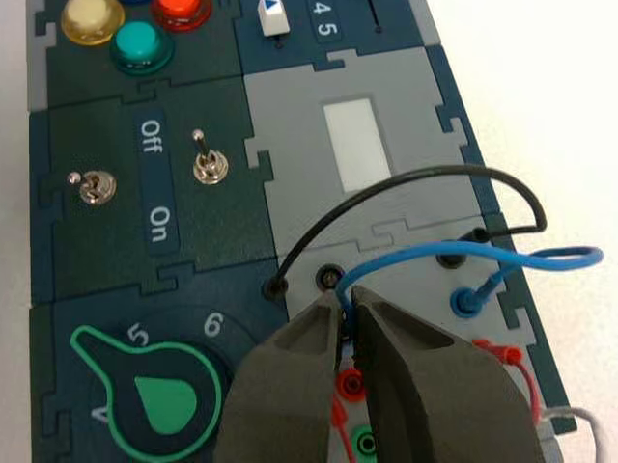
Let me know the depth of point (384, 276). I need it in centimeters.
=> I'd estimate 18 cm.
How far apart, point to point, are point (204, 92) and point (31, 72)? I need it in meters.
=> The distance is about 0.09 m.
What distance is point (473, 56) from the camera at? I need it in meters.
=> That's 0.32 m.
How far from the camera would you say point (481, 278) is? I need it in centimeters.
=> About 18 cm.
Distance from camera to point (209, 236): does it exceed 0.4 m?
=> No.
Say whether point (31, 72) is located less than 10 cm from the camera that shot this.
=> No.
